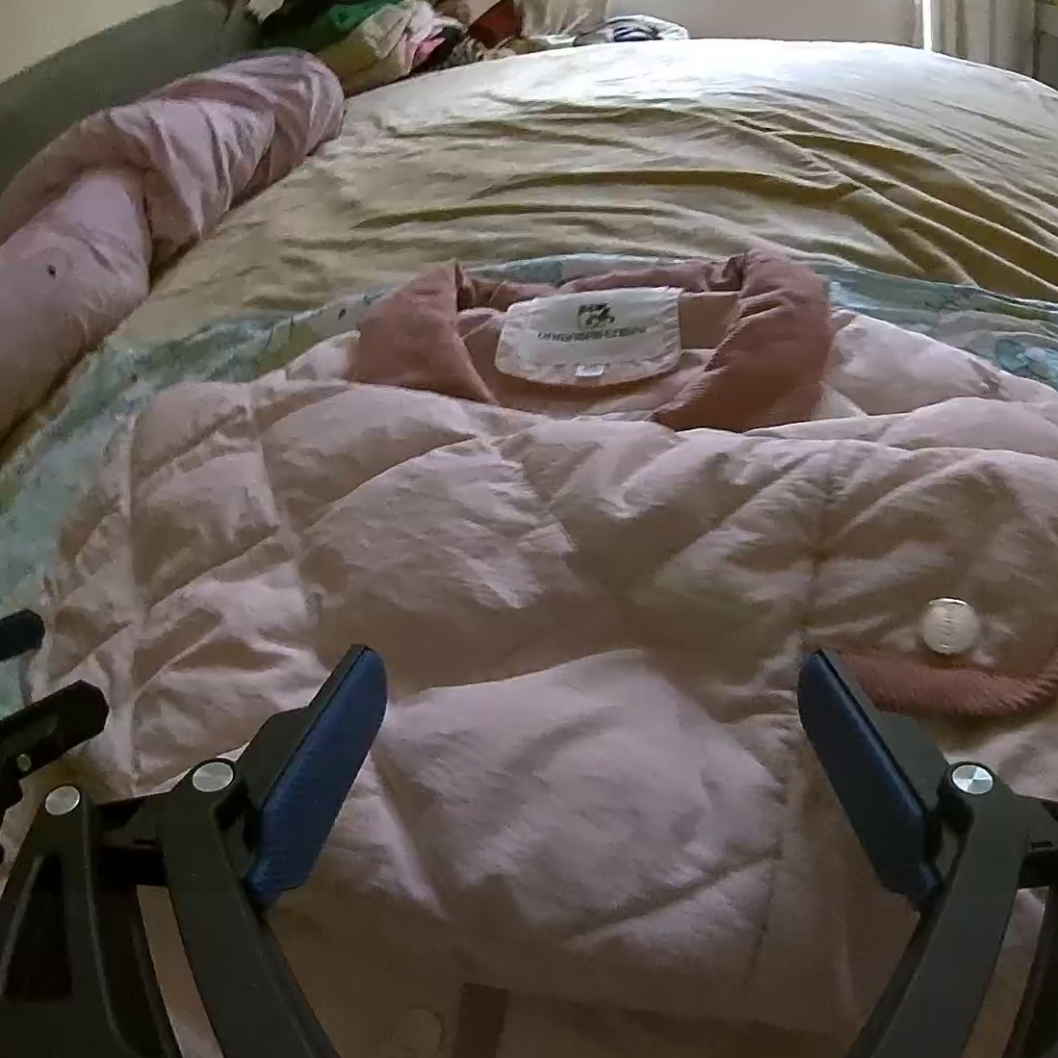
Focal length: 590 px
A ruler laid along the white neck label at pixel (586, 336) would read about 3.5 in.
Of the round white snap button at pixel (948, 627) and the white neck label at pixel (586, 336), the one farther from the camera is the white neck label.
